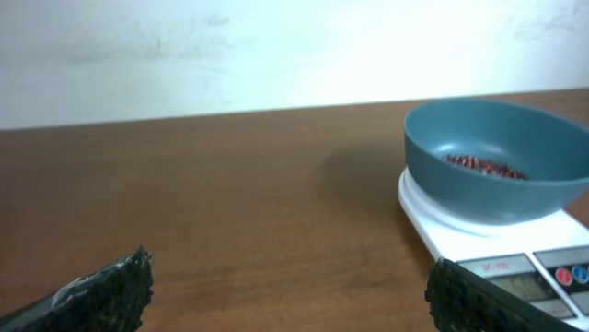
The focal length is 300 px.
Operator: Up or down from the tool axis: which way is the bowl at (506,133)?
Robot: It's down in the gripper's frame.
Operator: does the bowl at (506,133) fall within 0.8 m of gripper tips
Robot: Yes
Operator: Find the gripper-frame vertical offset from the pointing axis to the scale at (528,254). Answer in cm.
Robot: You'd move 11.4 cm down.
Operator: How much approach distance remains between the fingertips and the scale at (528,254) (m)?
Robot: 0.131 m forward.
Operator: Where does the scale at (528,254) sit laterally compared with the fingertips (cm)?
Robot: Probably 20.8 cm right.
